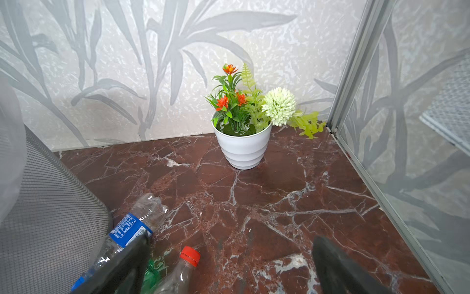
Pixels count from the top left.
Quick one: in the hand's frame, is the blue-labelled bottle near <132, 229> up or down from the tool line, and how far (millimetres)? Shift 149 millimetres down.
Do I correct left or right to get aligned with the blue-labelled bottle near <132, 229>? Going by the photo, left.
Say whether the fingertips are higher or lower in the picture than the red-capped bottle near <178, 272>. In the picture, the fingertips appear higher than the red-capped bottle near <178, 272>.
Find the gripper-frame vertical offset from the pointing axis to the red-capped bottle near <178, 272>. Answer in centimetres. It's 17.0 centimetres down in the gripper's frame.
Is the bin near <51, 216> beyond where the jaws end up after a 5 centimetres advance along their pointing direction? yes
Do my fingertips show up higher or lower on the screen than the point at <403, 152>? The fingertips are lower in the photo.
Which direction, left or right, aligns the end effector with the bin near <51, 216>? Pretty sure it's left.
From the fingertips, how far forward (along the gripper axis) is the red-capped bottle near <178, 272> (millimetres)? 77 millimetres forward.
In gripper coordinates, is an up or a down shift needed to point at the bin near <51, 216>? In the end effector's frame, pointing straight at the bin near <51, 216> requires the gripper to move down.
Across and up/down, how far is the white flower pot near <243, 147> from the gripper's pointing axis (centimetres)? Shift 3.2 centimetres to the right and 5.8 centimetres down.
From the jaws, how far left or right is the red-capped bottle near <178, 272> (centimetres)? About 7.1 centimetres to the left.
